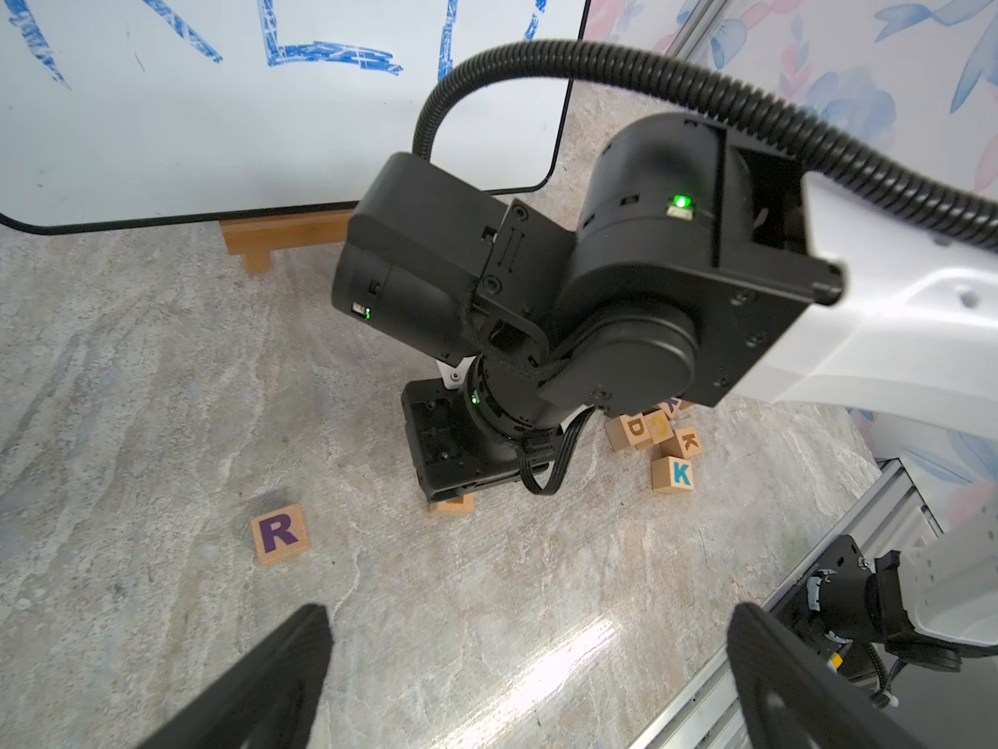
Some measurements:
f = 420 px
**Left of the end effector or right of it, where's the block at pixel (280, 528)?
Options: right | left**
left

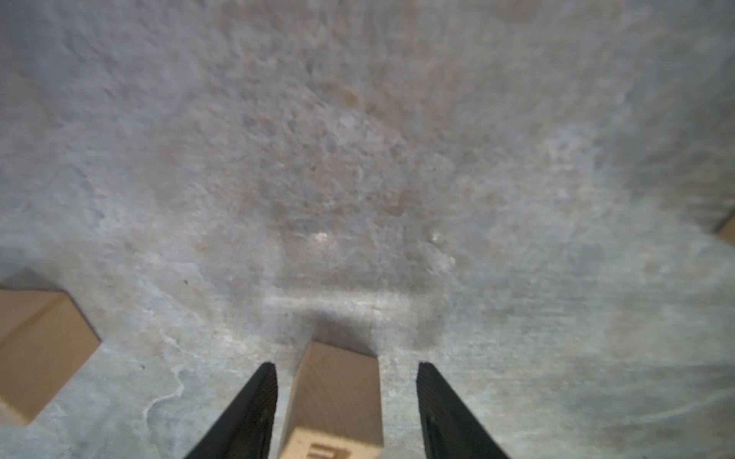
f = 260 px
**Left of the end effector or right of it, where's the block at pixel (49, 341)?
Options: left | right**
left

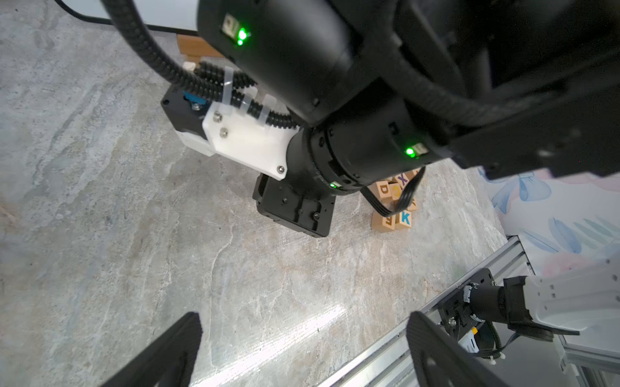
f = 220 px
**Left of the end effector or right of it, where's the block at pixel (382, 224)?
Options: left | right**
right

